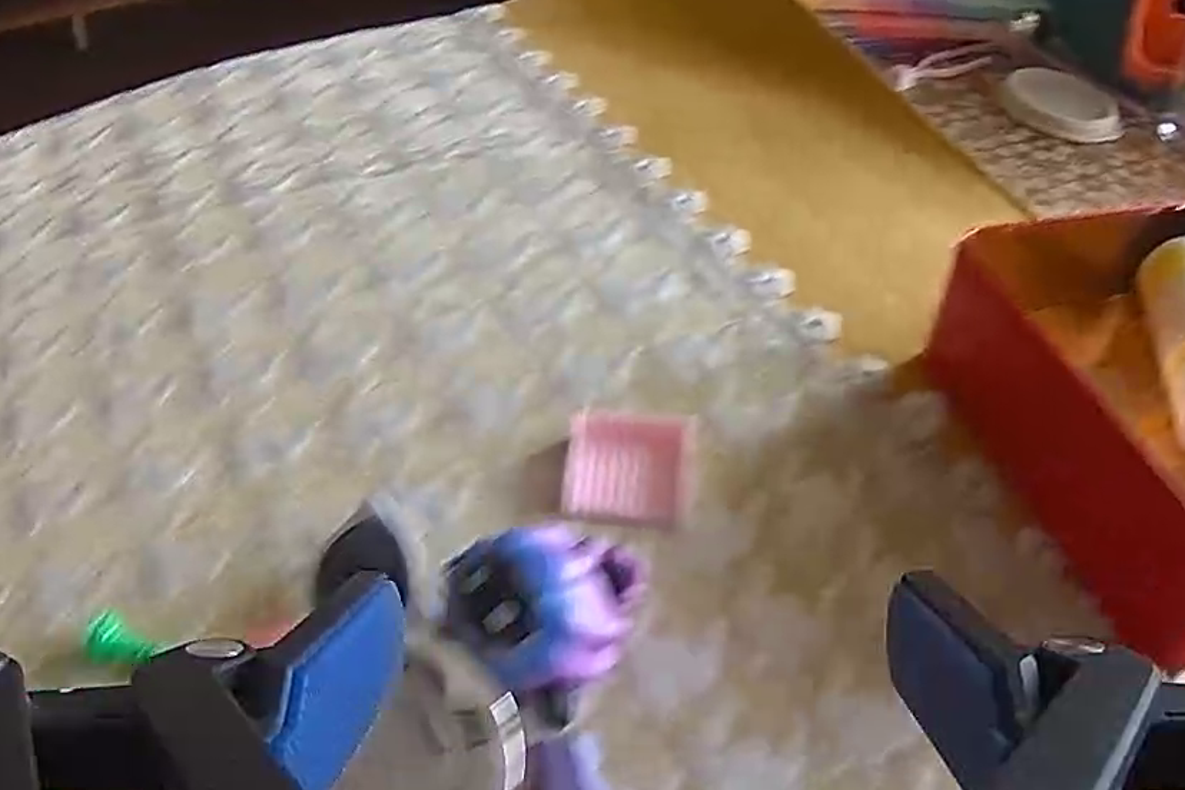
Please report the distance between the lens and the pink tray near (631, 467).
383mm, roughly.
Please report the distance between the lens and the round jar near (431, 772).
254mm, roughly.
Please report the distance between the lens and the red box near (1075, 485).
358mm, roughly.
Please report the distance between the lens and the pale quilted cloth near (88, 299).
435mm, roughly.
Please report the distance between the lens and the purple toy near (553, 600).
290mm, roughly.
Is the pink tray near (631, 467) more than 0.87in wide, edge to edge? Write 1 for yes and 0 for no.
1
